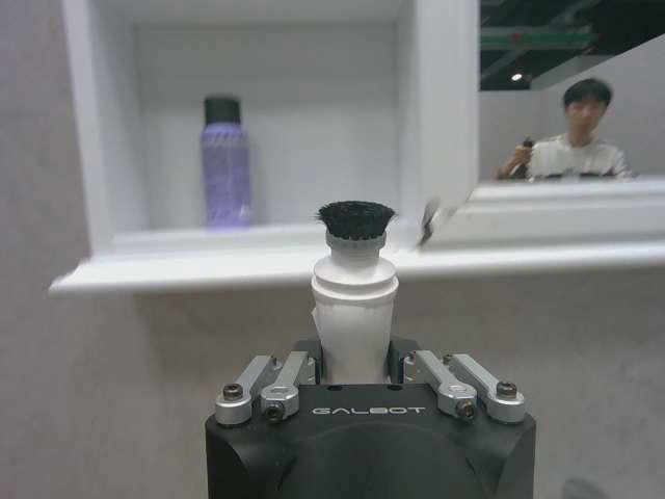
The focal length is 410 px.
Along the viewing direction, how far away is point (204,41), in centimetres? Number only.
40.1

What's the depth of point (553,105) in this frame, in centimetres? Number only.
40.5

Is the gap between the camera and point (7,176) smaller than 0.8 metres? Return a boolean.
True

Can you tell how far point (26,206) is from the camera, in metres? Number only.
0.421

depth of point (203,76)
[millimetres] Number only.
407

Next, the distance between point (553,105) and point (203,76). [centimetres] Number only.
35.5

